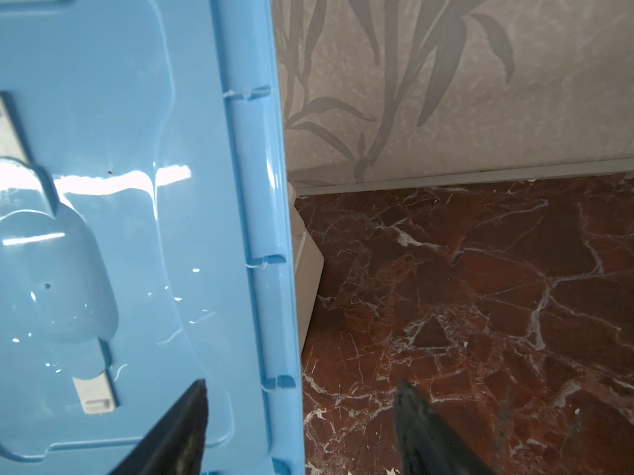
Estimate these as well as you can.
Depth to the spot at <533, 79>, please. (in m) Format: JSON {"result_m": 0.354}
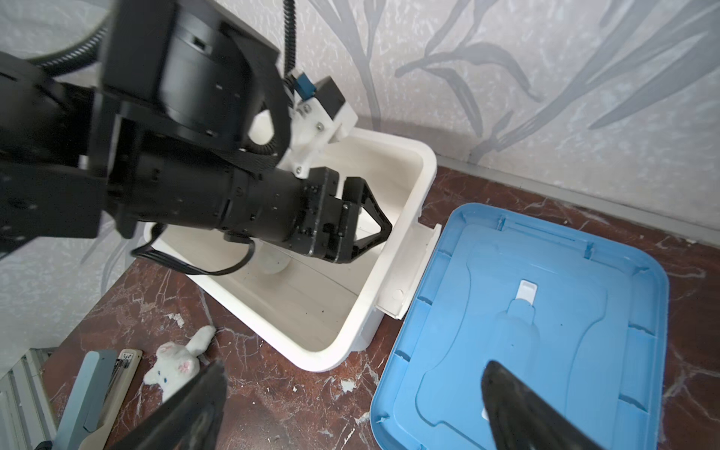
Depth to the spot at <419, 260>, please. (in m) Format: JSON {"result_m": 0.246}
